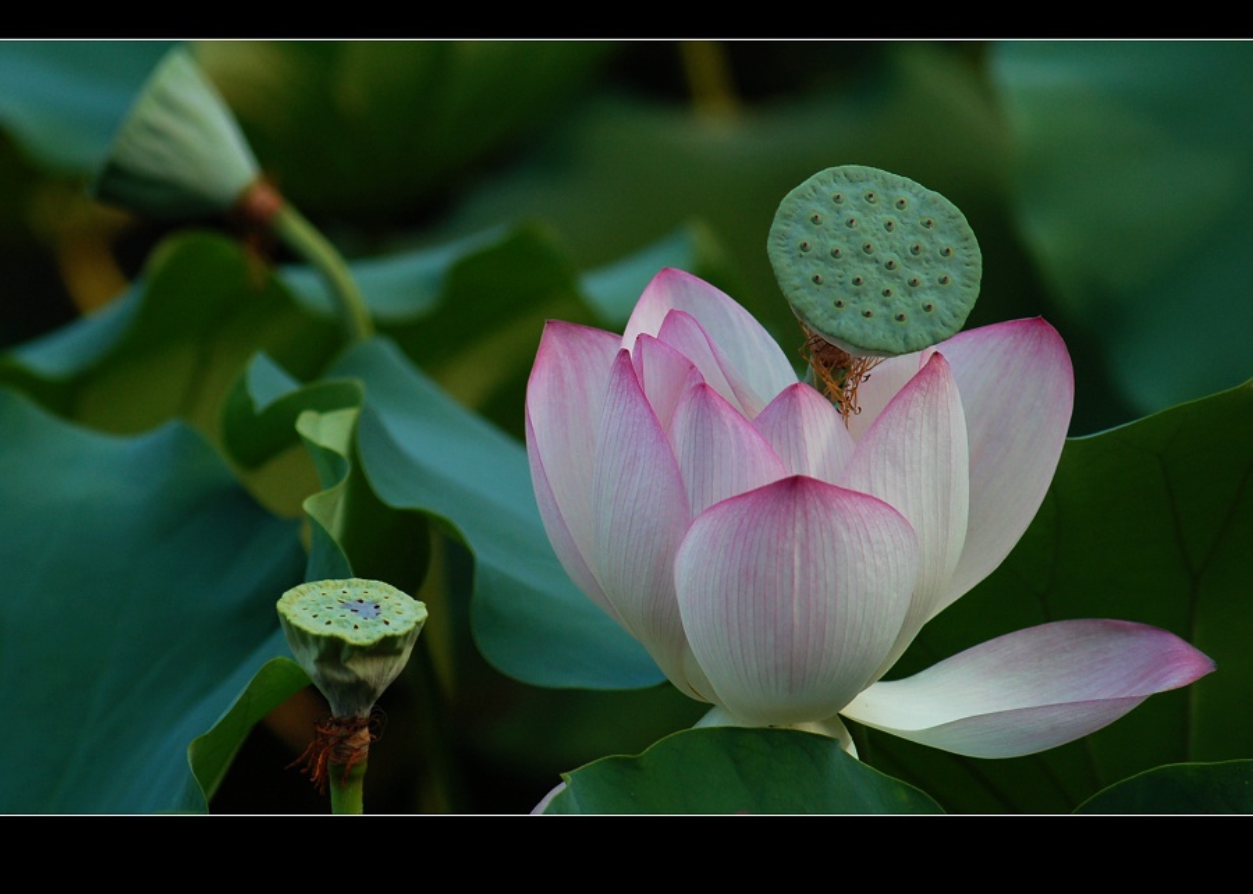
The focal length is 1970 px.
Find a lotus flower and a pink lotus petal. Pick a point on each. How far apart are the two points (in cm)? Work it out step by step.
Lotus flower: at (822, 525), depth ≈ 68.7 cm
Pink lotus petal: at (1030, 687), depth ≈ 74.9 cm
Gap in the image plane ≈ 10.7 cm
Depth gap = 74.9 − 68.7 = 6.2 cm
Total distance = √(gap in the image plane² + depth gap²) = √(10.7² + 6.2²) = 12.4 cm
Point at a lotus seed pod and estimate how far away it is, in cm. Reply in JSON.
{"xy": [873, 262], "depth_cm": 70.5}
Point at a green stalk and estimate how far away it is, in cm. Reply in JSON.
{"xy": [325, 266], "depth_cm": 109.7}
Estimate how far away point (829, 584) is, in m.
0.69
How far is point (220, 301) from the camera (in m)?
1.27
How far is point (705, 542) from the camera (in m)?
0.70
